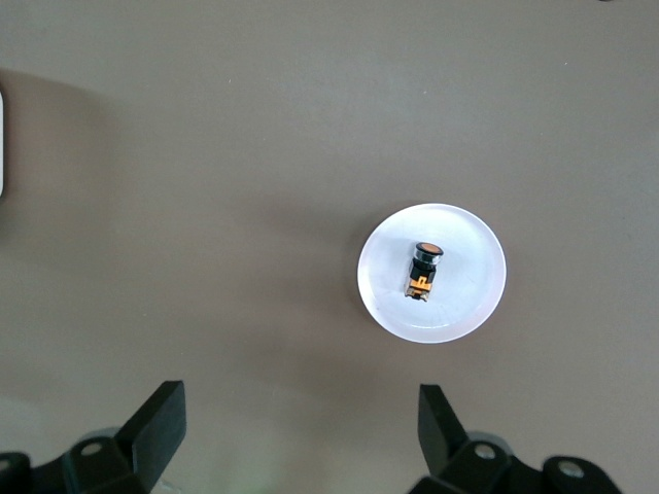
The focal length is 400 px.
Question: What's the depth to the point at x=196, y=387?
[A] 59.4 centimetres
[B] 94.6 centimetres
[C] 150.5 centimetres
Answer: [A] 59.4 centimetres

Question: Depth reading at the point at x=90, y=314?
[A] 58.3 centimetres
[B] 123.6 centimetres
Answer: [A] 58.3 centimetres

Question: Depth of the point at x=183, y=60 from the viewer?
[A] 26.8 centimetres
[B] 162.9 centimetres
[C] 49.0 centimetres
[D] 89.3 centimetres
Answer: [C] 49.0 centimetres

Question: Estimate the real-world distance between the point at x=196, y=387 and the point at x=188, y=227.
[A] 36.4 centimetres
[B] 24.3 centimetres
Answer: [B] 24.3 centimetres

Question: Quick one: depth of the point at x=481, y=256?
[A] 94.1 centimetres
[B] 50.6 centimetres
[C] 175.1 centimetres
[D] 326.0 centimetres
Answer: [B] 50.6 centimetres

